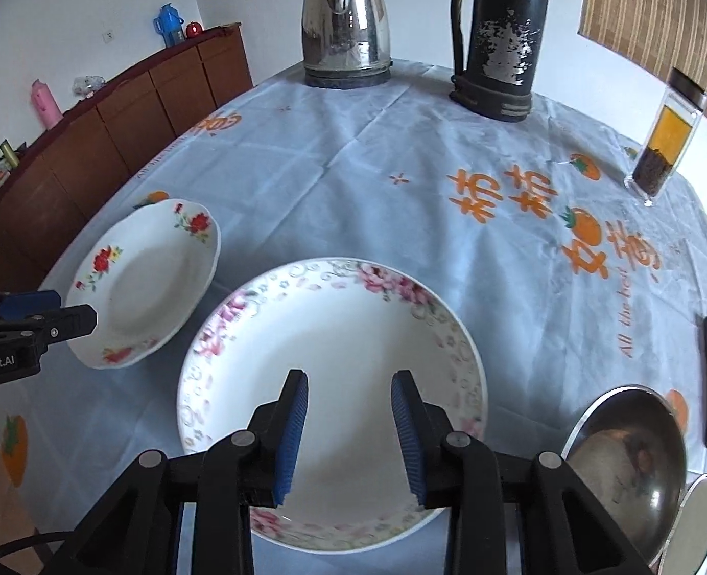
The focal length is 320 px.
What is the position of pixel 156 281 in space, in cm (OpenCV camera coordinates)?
(-17.9, -0.6, 24.5)

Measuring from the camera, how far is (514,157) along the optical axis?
330 millimetres

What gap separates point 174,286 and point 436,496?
0.255 m

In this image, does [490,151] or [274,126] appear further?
[274,126]

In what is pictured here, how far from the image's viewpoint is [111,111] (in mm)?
1157

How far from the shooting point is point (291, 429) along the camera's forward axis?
83mm

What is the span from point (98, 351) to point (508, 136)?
1.724 ft

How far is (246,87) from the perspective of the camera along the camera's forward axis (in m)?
2.017

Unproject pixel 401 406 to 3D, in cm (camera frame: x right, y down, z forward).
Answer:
(1.6, 3.9, 9.9)

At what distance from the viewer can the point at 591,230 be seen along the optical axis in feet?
0.868

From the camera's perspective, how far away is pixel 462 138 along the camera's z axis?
35.1cm

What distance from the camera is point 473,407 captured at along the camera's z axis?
0.151m

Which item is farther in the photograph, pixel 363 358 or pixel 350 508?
pixel 363 358

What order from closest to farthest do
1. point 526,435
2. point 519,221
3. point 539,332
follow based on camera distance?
point 526,435
point 539,332
point 519,221

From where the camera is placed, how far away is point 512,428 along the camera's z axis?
0.172m

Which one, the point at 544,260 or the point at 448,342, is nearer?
the point at 448,342

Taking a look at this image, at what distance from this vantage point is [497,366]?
197 mm

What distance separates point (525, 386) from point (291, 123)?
1.357ft

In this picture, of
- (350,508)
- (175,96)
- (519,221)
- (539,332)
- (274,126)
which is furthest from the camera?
(175,96)

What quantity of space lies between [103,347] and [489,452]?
27.3 centimetres

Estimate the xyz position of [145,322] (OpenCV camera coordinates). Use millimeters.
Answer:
(-175, 28, 222)

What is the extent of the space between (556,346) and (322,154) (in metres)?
0.307

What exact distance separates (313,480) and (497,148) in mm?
400
